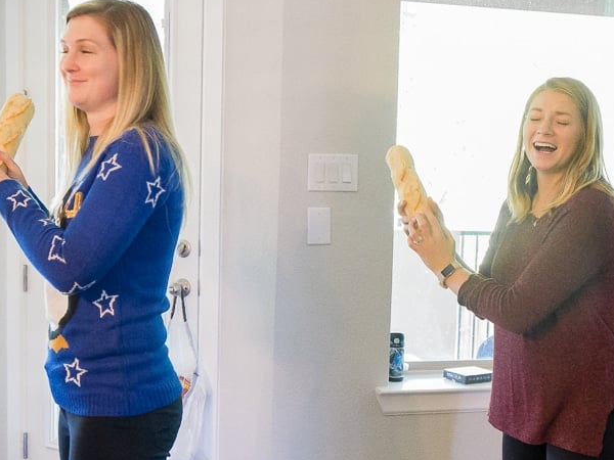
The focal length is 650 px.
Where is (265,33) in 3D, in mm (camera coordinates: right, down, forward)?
(-119, -563, 1855)

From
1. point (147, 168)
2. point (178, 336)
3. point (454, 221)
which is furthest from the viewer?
point (454, 221)

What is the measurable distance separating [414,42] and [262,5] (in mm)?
566

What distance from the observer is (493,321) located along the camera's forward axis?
51.7 inches

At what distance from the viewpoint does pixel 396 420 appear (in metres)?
2.01

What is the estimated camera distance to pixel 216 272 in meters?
1.89

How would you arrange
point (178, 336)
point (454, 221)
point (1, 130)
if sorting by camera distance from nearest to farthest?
point (1, 130)
point (178, 336)
point (454, 221)

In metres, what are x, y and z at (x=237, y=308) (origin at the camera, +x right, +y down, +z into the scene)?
(-0.20, 0.23, 1.89)

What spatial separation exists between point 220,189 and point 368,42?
0.62 meters

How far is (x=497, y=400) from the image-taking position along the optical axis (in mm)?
1426

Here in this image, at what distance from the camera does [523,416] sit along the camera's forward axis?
1.34 metres

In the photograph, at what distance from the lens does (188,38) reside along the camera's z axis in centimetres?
195

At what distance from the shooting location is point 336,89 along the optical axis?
1.90 m

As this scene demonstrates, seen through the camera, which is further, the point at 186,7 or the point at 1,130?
the point at 186,7

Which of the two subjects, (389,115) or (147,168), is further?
(389,115)

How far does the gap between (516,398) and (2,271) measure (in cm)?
186

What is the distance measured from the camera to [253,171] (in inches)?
74.0

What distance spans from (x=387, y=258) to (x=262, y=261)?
38 centimetres

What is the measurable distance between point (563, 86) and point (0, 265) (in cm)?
198

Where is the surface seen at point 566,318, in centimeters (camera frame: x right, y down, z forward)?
(50, 17, 129)

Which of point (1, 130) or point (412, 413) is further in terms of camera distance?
point (412, 413)

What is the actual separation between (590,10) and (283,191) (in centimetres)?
131

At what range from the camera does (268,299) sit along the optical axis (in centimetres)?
189
